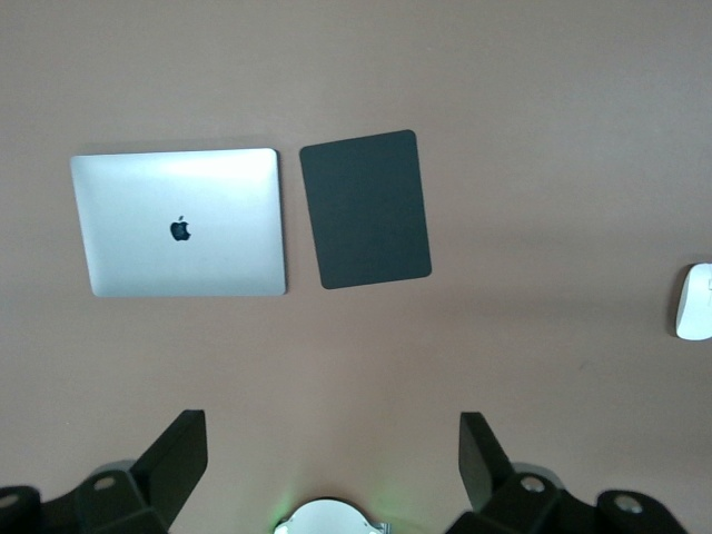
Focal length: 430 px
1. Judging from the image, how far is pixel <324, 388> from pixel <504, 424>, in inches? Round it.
11 inches
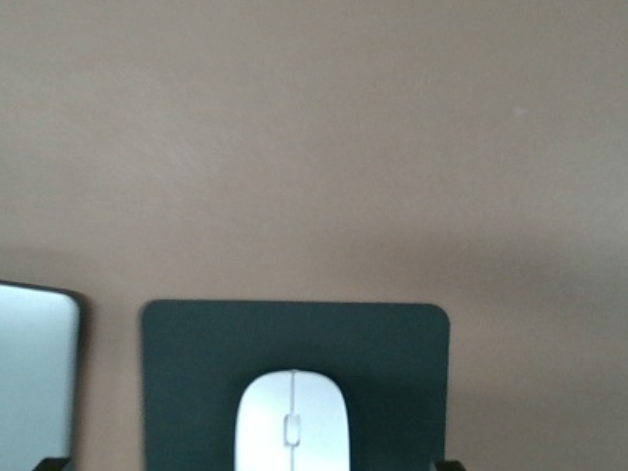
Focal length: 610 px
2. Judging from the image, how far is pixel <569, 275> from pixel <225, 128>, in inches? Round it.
8 inches
